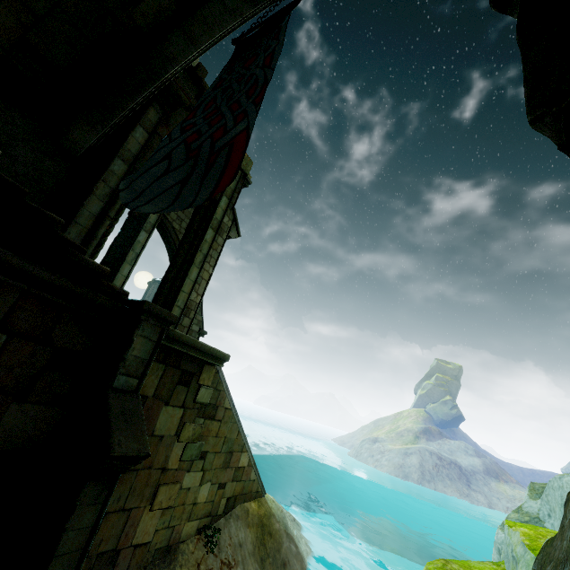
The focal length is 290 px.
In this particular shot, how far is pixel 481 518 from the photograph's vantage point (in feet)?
105

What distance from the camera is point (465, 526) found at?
29660 mm

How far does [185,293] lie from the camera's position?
919 centimetres

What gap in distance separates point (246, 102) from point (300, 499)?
141 ft

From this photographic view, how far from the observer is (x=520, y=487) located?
132ft

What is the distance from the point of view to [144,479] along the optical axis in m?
5.82

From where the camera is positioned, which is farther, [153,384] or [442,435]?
[442,435]

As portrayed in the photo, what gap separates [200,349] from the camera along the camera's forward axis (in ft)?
21.1

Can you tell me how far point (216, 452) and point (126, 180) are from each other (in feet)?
23.0

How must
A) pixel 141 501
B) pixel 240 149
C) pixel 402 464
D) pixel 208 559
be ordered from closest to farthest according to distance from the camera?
pixel 240 149
pixel 141 501
pixel 208 559
pixel 402 464

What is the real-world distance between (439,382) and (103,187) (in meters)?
79.1

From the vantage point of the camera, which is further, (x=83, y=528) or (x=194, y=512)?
(x=194, y=512)

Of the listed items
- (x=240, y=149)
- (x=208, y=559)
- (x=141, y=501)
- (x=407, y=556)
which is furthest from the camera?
(x=407, y=556)

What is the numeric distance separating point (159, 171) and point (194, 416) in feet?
18.4

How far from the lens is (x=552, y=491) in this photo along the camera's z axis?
759cm

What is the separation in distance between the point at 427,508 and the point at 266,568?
3382 centimetres

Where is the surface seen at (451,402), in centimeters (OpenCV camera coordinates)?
(3691, 2612, 6396)

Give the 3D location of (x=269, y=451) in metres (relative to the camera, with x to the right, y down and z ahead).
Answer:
(-3.64, 39.12, 67.71)

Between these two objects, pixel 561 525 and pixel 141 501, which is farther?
pixel 141 501

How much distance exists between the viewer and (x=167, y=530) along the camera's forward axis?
6.35 metres

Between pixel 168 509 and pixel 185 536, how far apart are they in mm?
1113

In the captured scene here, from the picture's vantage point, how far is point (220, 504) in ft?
25.7

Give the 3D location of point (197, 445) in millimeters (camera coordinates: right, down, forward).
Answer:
(-2120, 3900, 6973)
